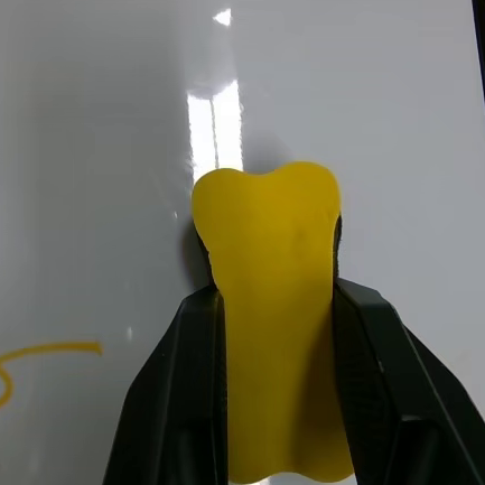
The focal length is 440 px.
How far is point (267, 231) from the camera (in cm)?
9.3
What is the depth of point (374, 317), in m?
0.077
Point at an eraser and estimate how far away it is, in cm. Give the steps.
Pixel: (277, 316)
Opposite edges: (264, 174), (279, 473)
Apparent span = sqrt((279 - 264)**2 + (473 - 174)**2) = 299 px
Actual span ~ 6.2 cm
Depth = focal length * actual span / apparent span = 440 * 6.2 / 299 = 9.1 cm
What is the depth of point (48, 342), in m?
0.113
